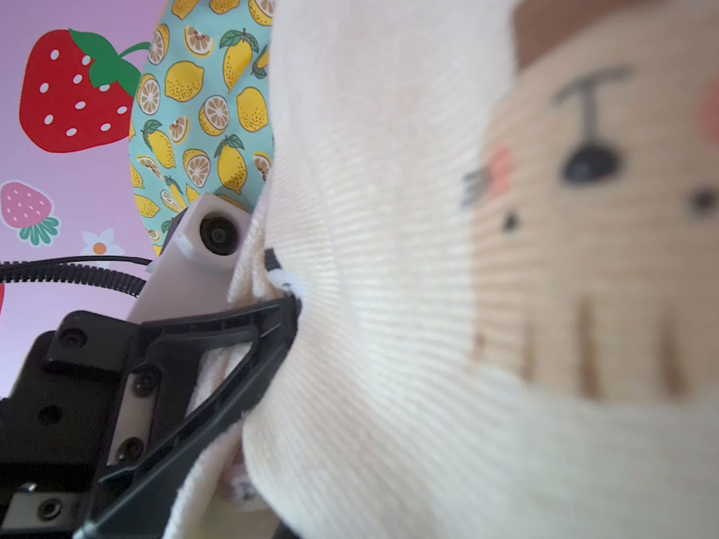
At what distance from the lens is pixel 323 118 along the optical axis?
0.071m

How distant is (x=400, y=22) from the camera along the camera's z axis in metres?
0.061

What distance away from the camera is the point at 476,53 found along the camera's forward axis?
0.172 ft

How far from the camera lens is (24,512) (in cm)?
11.0

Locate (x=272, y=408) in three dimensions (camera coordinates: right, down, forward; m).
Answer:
(-0.021, 0.031, 0.087)

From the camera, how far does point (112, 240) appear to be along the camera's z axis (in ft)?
1.974

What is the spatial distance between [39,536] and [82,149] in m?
0.634

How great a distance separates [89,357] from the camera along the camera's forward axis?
0.409ft

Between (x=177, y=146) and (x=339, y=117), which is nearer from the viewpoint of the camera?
(x=339, y=117)

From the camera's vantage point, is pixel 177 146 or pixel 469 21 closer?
pixel 469 21

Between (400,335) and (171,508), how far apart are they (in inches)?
3.69

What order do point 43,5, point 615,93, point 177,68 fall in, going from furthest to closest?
point 43,5 > point 177,68 > point 615,93

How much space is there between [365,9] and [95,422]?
0.139 m

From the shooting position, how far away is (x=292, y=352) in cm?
9.1

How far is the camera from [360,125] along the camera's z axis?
0.064 metres

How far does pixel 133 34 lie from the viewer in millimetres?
588

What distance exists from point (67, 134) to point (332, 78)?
27.38 inches

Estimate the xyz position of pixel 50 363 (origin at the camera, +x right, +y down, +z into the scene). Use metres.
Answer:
(-0.099, 0.028, 0.119)

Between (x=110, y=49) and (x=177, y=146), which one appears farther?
(x=110, y=49)

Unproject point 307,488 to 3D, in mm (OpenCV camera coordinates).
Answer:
(-10, 41, 73)

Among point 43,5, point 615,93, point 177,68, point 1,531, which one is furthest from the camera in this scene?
point 43,5

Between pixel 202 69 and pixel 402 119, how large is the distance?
0.628ft
